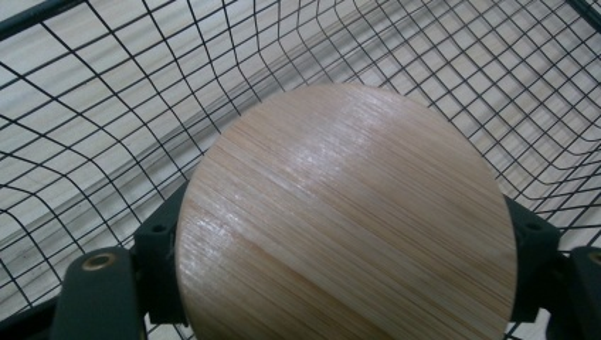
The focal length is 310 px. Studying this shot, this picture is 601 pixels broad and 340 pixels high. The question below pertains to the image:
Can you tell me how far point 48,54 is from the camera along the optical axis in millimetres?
161

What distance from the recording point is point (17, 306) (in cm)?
13.1

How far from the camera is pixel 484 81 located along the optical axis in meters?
0.176

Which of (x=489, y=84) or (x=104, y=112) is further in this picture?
(x=489, y=84)

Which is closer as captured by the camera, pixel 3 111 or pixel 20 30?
pixel 20 30

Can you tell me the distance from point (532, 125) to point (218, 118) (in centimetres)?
17.2

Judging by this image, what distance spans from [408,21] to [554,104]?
9.6 cm

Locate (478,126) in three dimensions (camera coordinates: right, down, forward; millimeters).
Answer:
(97, -24, 168)

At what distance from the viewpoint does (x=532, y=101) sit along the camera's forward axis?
17.5cm

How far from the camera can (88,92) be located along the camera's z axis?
0.157 metres

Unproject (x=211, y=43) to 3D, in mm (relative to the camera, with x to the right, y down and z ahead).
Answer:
(-49, -70, 170)

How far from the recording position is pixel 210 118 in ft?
0.520

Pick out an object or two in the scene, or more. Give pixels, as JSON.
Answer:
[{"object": "round wooden disc", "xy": [340, 213]}, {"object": "basket mesh", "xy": [107, 106]}]

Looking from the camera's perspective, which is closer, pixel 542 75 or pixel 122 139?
pixel 122 139

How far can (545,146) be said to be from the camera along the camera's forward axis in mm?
168

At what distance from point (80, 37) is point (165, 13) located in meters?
0.047

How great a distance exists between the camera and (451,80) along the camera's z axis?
175mm

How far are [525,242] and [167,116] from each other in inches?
6.07
